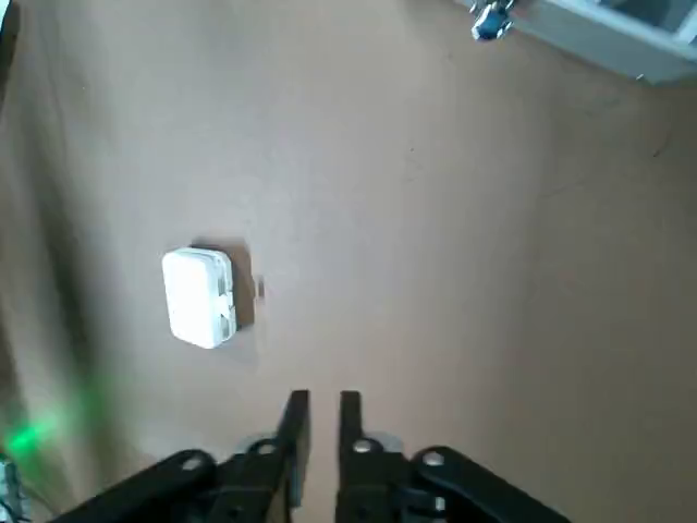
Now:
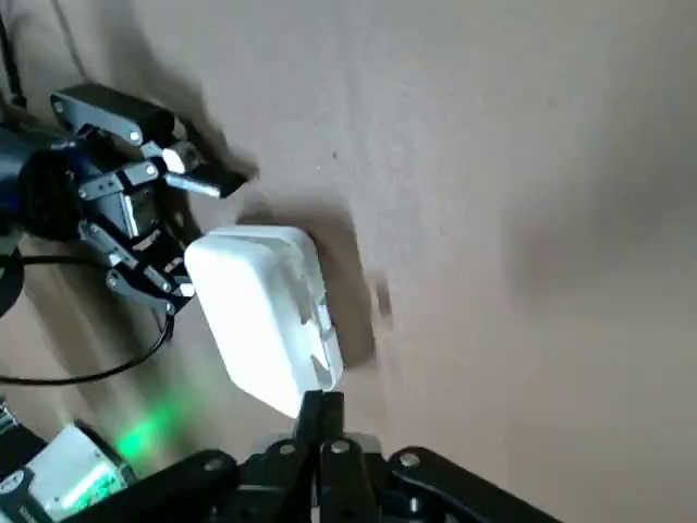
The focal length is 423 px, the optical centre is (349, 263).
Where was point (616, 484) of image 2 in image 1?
[356, 375]
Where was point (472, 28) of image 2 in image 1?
[300, 184]
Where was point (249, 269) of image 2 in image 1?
[200, 266]
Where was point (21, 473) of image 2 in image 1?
out of view
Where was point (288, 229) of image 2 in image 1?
[215, 251]
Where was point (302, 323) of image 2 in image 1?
[219, 295]
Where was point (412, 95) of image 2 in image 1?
[279, 202]
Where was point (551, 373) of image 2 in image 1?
[329, 321]
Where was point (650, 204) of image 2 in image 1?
[355, 250]
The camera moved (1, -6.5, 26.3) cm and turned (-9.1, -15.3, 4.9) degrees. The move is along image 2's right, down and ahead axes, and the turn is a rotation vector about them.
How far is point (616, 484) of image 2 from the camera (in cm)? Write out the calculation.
Match in image 1: (356, 375)
Lens distortion: small
Corrected for the turn = (356, 375) rotated by (9.1, 15.3, -4.9) degrees = (477, 302)
Parallax in y = 302 − 484 = -182 px
Pixels from centre = 302 − 263 = 39 px
Depth = (focal length × move down − pixels from centre × move ahead) ÷ parallax = (423 × (-6.5) − 39 × 26.3) ÷ (-182) = (-2749.5 − 1025.7) ÷ (-182) = -3775.2 ÷ (-182) = 20.7 cm
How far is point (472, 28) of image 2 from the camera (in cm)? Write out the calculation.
Match in image 1: (300, 184)
Lens distortion: small
Corrected for the turn = (300, 184) rotated by (9.1, 15.3, -4.9) degrees = (404, 111)
Parallax in y = 111 − 28 = 83 px
Pixels from centre = 111 − 263 = -152 px
Depth = (focal length × move down − pixels from centre × move ahead) ÷ parallax = (423 × (-6.5) − (-152) × 26.3) ÷ 83 = (-2749.5 − (-3997.6)) ÷ 83 = 1248.1 ÷ 83 = 15.0 cm
